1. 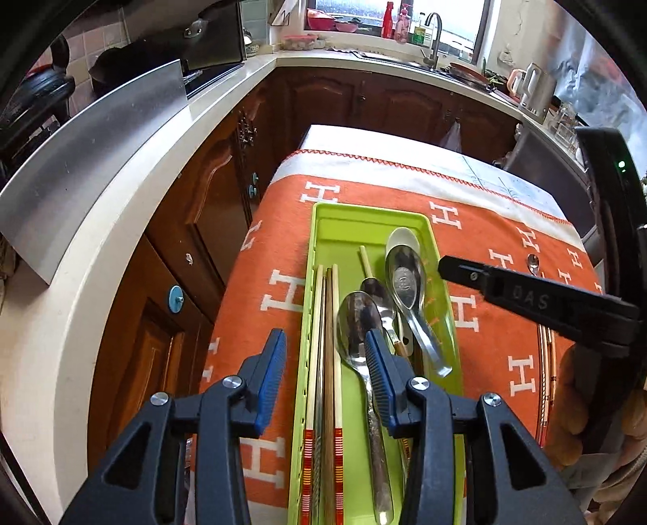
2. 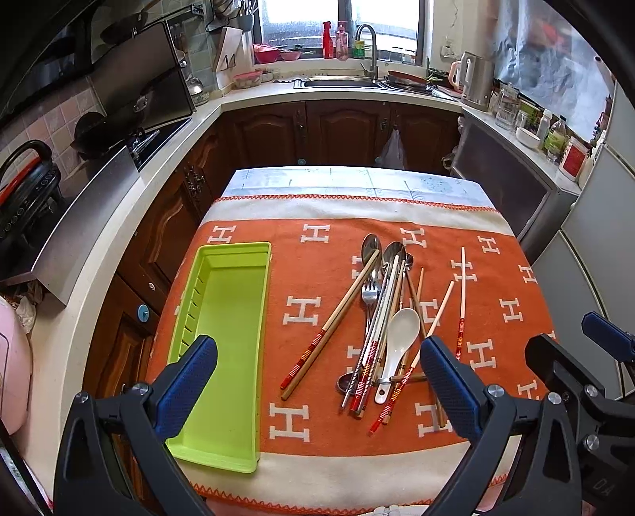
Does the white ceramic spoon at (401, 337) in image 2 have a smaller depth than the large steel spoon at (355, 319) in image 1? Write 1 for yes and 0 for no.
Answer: 0
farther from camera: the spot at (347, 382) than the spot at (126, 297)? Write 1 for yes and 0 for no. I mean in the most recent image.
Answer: 0
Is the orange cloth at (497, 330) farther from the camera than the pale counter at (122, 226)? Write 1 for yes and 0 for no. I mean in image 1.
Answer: 1
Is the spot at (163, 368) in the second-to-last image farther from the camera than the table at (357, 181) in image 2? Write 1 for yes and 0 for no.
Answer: 0
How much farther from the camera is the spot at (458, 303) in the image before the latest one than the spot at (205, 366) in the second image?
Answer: 138 millimetres
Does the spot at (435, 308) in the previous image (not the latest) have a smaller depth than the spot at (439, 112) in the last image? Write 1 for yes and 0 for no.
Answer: 1
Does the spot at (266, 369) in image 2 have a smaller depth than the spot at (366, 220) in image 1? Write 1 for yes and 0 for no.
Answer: 0
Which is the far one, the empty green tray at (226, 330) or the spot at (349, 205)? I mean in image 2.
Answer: The spot at (349, 205)
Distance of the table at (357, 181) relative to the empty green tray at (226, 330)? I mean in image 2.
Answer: Approximately 419 millimetres
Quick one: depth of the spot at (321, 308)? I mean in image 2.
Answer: Approximately 335 millimetres
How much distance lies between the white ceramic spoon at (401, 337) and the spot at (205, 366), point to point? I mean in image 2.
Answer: Approximately 253 millimetres
